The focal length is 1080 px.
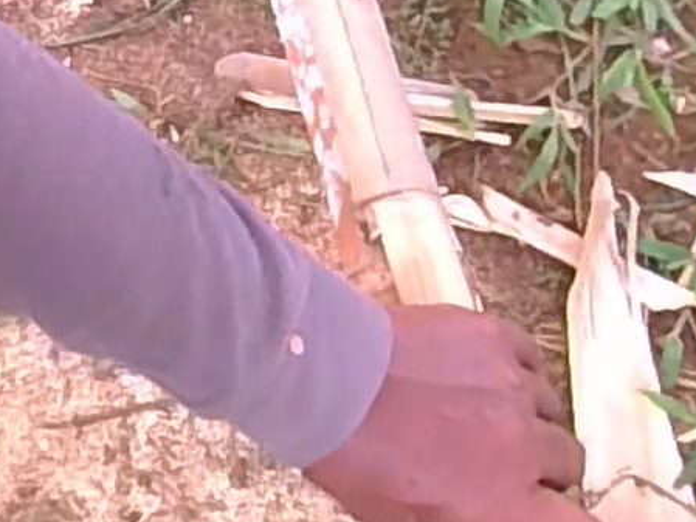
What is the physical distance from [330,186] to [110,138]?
21.4cm

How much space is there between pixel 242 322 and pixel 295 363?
1.15 inches

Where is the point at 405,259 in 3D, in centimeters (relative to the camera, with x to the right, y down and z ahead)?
(2.4, -0.1, 47.4)

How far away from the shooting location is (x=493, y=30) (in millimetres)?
708

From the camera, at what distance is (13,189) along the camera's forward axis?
12.03 inches

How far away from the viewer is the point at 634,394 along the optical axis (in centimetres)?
64.7

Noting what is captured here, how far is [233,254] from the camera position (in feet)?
1.201

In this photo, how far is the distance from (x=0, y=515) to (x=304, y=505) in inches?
6.39

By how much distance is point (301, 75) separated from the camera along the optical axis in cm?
55.4

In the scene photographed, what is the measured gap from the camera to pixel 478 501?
0.413 m

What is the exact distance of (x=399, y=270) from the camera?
0.475 m

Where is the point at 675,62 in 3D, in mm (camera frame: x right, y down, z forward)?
(210, -130, 731)

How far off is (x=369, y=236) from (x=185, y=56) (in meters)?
0.255

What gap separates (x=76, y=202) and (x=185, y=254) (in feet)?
0.145

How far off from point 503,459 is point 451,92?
0.329 meters

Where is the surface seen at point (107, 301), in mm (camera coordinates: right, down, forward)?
(-78, 13, 345)

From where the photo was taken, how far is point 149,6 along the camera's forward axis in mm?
691

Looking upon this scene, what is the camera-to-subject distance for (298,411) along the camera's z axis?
392 millimetres
